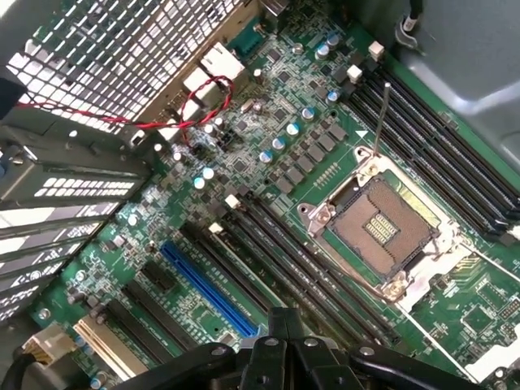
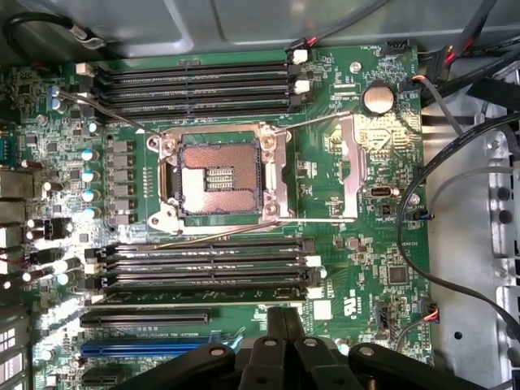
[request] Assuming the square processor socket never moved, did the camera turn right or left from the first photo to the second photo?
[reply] right
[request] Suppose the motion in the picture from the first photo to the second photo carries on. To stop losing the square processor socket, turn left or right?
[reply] left
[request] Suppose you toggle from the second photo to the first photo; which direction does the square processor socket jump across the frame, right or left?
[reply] right
